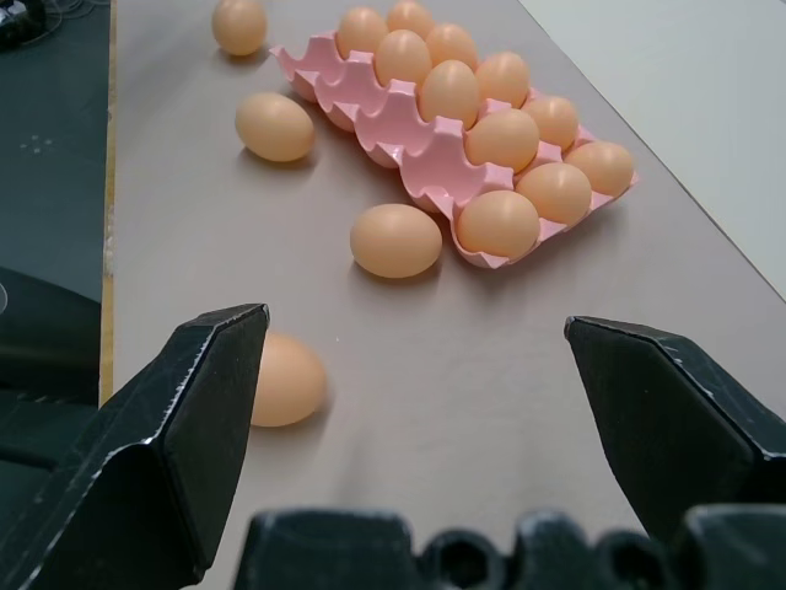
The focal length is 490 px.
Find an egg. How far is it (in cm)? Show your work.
Pixel: (394, 239)
Edges: (350, 241), (441, 241)
Apparent size = 441 - 350 = 91 px
Physical size: about 4.7 cm
Depth = focal length * physical size / apparent size = 490 * 4.7 / 91 = 25.3 cm
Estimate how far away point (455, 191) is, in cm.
28.2
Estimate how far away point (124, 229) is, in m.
0.263
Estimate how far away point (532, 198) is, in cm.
26.8
